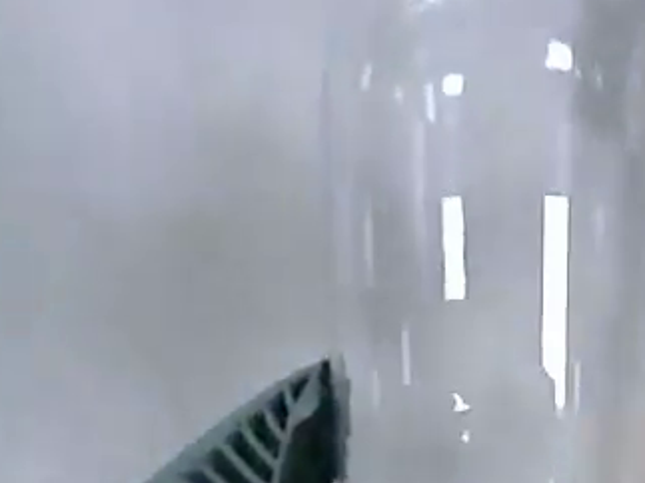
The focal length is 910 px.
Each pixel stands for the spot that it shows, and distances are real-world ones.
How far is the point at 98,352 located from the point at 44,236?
0.077 ft

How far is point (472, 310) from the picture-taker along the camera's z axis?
0.10 metres

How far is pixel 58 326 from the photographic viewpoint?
0.17m

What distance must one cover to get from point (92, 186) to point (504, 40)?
94mm

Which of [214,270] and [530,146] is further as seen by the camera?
[214,270]

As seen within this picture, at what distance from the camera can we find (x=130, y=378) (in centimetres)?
17.0

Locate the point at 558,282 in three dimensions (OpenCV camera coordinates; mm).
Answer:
(28, 5, 104)

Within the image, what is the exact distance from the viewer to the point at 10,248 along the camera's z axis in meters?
0.17

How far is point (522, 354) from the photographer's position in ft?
0.34

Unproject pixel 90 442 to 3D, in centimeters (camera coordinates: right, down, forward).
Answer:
(-4.3, 3.7, 17.2)

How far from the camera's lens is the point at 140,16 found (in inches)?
6.60

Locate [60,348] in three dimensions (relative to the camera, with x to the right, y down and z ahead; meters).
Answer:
(-0.048, 0.020, 0.172)

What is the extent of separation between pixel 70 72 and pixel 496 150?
97 millimetres

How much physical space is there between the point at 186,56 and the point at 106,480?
7.9 centimetres

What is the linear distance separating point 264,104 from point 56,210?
0.04m

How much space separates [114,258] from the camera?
0.558ft

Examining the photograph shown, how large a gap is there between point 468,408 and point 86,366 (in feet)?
0.29

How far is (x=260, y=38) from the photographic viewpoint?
165 millimetres

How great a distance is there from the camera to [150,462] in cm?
17.1

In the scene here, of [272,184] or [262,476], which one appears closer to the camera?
[262,476]
